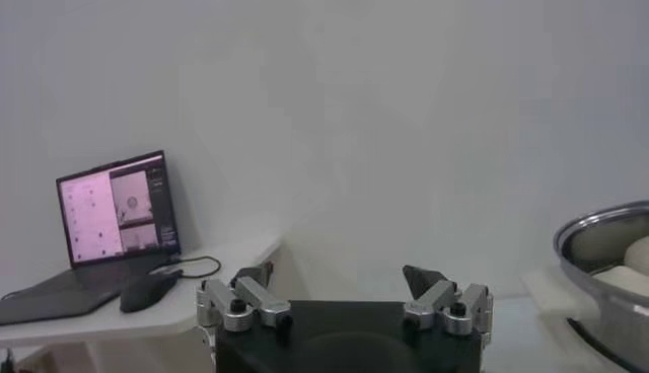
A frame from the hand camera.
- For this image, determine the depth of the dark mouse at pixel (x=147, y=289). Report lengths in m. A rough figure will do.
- Approx. 0.54 meters
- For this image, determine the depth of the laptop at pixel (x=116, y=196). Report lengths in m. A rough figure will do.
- Approx. 0.84 meters
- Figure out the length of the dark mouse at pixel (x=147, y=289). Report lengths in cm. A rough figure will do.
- Approx. 12 centimeters
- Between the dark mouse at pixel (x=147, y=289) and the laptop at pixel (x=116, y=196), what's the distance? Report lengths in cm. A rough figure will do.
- Approx. 41 centimeters
